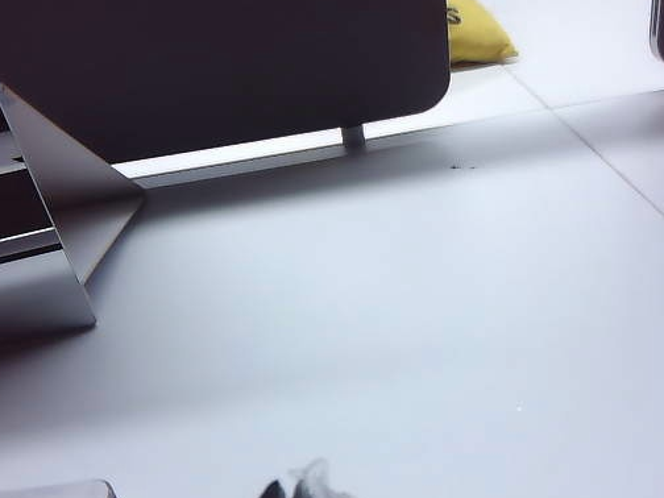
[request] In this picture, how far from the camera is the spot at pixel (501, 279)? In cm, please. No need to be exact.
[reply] Estimated at 38 centimetres.
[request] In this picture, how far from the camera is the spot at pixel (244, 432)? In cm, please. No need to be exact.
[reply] Estimated at 31 centimetres.
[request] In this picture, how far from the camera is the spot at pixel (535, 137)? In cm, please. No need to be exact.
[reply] Estimated at 57 centimetres.
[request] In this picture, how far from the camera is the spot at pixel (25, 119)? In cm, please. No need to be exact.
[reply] Estimated at 39 centimetres.
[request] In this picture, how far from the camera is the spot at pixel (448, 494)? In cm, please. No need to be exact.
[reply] Estimated at 26 centimetres.
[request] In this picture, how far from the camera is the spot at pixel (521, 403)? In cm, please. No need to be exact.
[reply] Estimated at 29 centimetres.
